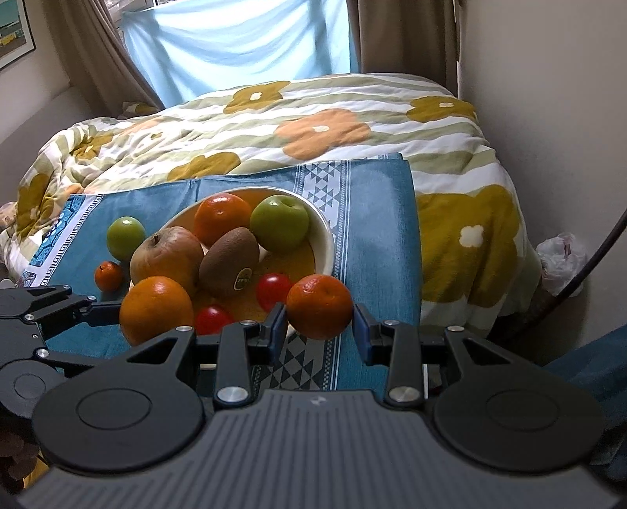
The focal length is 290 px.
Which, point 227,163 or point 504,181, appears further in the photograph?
point 227,163

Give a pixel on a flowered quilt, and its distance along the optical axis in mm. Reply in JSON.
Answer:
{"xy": [274, 129], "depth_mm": 887}

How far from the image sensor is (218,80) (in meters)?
1.457

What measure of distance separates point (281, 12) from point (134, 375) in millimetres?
1662

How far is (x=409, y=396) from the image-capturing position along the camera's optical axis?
0.057 metres

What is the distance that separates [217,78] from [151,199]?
140.0cm

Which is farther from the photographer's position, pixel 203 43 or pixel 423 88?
pixel 203 43

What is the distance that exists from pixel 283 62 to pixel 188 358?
1664 millimetres

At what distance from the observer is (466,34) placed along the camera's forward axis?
0.902m

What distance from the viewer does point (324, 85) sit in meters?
1.064

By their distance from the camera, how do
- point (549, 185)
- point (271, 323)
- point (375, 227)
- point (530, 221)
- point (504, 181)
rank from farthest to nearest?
point (530, 221) → point (549, 185) → point (504, 181) → point (375, 227) → point (271, 323)

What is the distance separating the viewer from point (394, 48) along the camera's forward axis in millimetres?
1142

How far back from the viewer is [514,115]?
73.9cm

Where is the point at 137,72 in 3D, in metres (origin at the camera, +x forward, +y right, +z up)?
(1.322, -1.102, 1.033)

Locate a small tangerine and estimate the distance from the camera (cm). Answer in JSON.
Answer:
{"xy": [319, 305], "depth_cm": 13.1}

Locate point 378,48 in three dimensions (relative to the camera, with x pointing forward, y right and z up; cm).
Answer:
(115.6, 29.4, 91.4)

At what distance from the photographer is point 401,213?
293mm

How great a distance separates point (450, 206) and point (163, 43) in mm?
1755

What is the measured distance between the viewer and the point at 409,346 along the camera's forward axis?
8.1 centimetres
